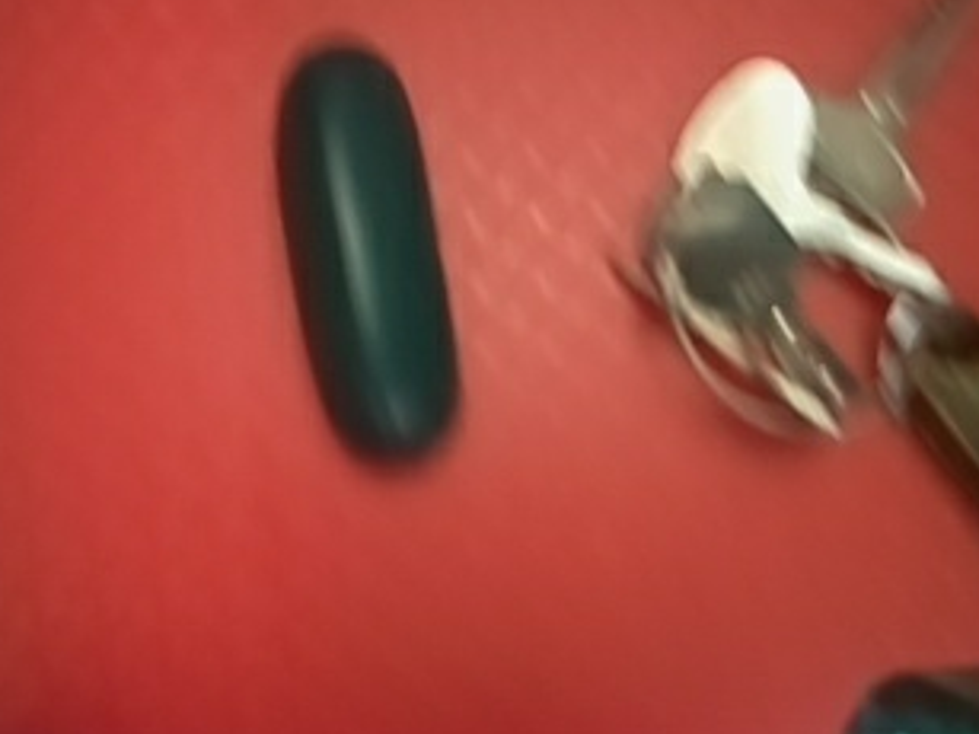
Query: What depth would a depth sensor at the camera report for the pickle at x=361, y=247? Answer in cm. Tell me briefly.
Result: Roughly 17.5 cm from the viewpoint.
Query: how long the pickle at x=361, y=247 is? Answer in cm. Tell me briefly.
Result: It's 7.2 cm long.
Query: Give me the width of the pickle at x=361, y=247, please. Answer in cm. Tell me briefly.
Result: 2.5 cm
